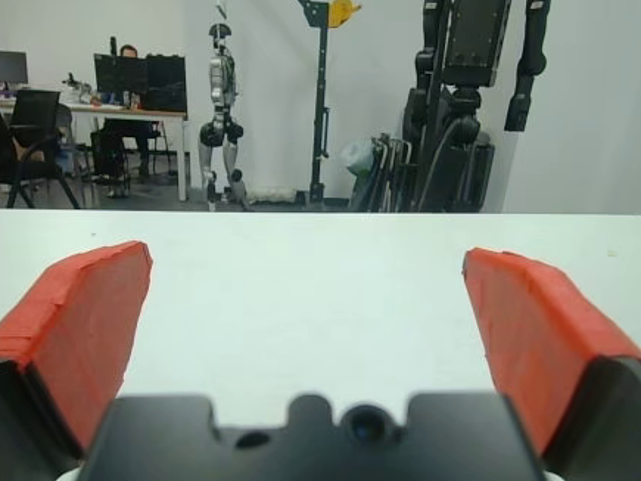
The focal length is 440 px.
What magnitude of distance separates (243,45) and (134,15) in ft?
3.63

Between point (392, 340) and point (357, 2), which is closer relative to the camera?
point (392, 340)

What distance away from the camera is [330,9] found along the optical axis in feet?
10.70

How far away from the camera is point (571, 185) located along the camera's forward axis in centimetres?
313.7

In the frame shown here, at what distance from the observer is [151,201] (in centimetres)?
367.6

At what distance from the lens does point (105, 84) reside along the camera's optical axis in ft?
12.49

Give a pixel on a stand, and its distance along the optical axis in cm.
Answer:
(475, 61), 189.0 cm

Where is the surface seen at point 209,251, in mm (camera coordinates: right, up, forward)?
(-123, -12, 492)

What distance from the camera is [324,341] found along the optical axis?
31.2cm

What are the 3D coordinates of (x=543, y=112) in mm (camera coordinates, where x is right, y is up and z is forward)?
(1430, 809, 3015)

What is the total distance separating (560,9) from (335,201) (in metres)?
1.84

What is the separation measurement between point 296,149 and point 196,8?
1218 mm

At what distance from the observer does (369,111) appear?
3.61 meters

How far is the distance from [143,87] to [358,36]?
1.79 metres

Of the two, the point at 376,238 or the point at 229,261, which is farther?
the point at 376,238

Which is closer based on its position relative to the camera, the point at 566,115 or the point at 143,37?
the point at 566,115

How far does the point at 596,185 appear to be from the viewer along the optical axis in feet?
10.27

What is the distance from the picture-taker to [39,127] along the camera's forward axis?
278.7 centimetres
